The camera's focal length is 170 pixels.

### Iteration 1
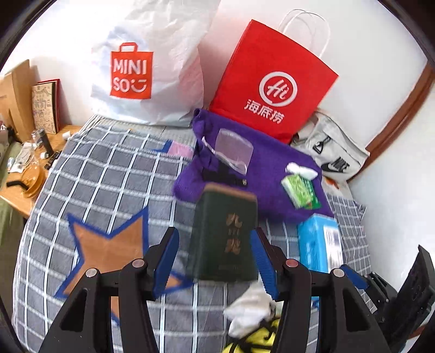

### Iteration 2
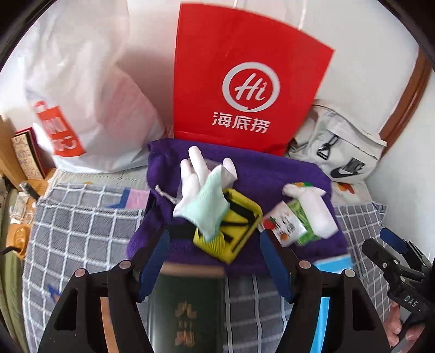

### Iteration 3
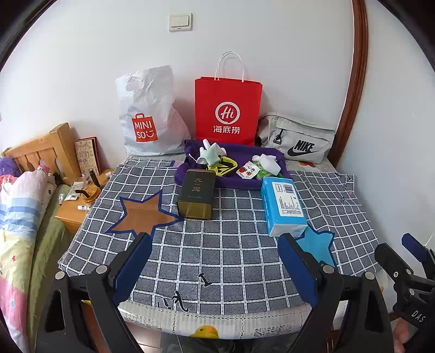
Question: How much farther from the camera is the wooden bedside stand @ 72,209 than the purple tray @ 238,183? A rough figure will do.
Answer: 4 in

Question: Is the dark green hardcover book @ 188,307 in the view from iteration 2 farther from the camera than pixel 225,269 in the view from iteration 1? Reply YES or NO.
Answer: NO

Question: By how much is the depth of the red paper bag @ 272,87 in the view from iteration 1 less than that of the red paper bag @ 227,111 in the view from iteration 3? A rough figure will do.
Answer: 10 in

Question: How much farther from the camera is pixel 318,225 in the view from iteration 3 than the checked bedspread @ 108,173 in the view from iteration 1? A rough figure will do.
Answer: 6 in

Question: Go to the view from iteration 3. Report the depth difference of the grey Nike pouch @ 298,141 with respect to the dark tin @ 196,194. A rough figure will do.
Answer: 8 in

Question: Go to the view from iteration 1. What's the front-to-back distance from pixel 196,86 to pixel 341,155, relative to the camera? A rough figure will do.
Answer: 5 in

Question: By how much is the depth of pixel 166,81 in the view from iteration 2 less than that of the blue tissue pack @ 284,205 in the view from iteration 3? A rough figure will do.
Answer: 3 in

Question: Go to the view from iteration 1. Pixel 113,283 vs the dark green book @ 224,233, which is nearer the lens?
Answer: pixel 113,283

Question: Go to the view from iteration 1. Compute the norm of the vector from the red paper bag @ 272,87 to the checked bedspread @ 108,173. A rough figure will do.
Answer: 14 in

